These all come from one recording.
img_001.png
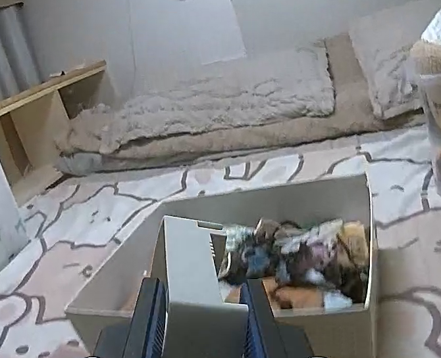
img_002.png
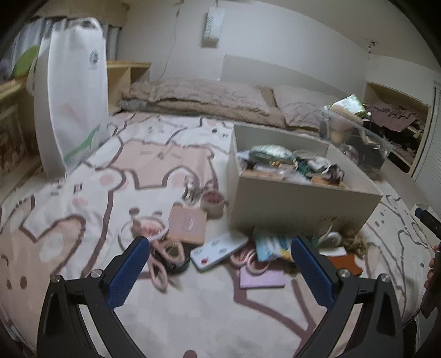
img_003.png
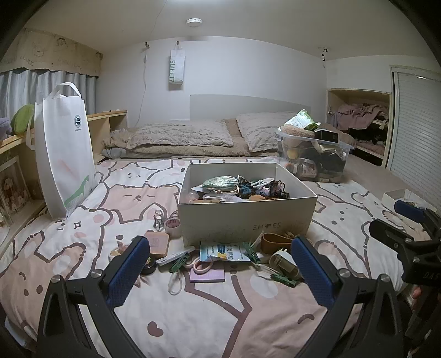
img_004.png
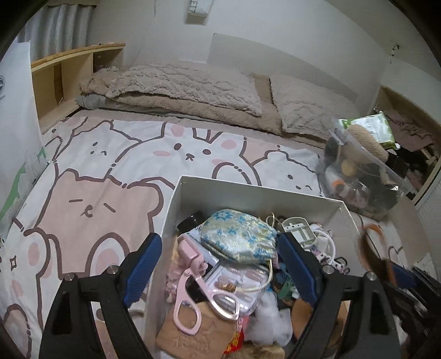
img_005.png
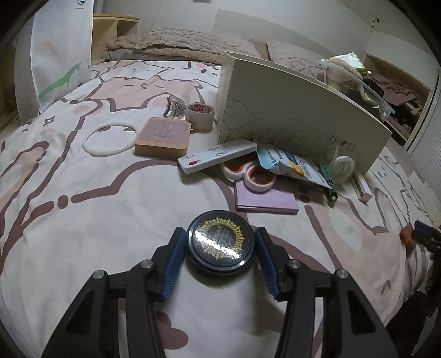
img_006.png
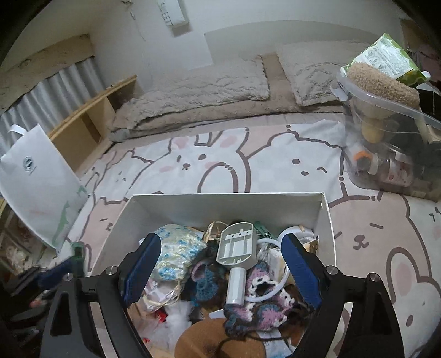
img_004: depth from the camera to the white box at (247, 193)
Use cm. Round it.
26

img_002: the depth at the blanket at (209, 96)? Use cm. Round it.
81

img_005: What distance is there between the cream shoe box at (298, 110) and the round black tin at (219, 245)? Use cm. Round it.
17

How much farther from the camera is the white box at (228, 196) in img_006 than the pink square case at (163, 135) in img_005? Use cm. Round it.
3

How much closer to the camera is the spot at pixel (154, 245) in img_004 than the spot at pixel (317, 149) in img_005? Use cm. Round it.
11

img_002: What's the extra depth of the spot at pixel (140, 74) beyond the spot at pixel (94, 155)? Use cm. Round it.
63

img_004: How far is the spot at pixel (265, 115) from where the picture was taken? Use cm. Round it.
66

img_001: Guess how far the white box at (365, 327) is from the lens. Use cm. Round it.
28

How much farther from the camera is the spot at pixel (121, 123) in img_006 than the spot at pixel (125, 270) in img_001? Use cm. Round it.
24

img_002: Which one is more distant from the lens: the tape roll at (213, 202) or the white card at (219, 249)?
tape roll

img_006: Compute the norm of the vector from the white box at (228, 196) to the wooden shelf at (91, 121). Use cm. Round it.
119

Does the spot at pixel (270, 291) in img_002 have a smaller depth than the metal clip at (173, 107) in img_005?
Yep.

